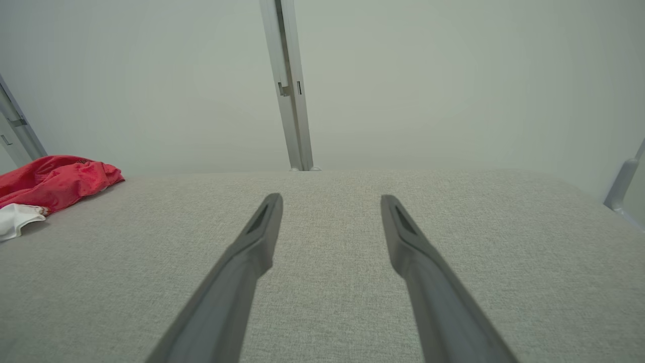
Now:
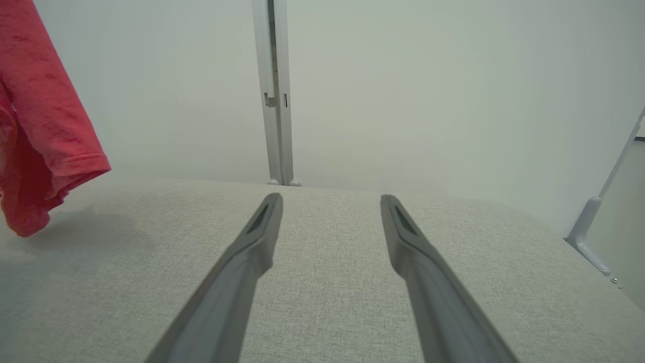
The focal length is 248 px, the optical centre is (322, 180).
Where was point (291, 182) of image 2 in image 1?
[311, 168]
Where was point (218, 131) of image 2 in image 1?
[237, 125]
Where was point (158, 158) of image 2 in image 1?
[183, 157]
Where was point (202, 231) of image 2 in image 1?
[234, 216]
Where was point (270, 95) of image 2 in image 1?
[283, 84]
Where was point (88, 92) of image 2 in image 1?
[113, 99]
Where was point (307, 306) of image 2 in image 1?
[340, 276]
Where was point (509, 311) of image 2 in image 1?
[544, 271]
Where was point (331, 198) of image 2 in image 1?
[353, 178]
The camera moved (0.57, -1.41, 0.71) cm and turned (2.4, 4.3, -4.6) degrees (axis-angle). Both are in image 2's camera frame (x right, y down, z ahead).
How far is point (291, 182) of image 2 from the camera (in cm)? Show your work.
Same point in image 1: (311, 168)
Lens distortion: small
With the camera's turn undone = (311, 168) rotated by (-2.4, -4.3, 4.6) degrees = (293, 177)
Disparity in y = 177 - 182 = -5 px, too small to triangulate
Depth ≈ 80.1 cm
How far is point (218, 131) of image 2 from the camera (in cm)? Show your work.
Same point in image 1: (237, 125)
Lens distortion: small
With the camera's turn undone = (237, 125) rotated by (-2.4, -4.3, 4.6) degrees = (221, 127)
Disparity in y = 127 - 131 = -4 px, too small to triangulate
Depth ≈ 74.5 cm
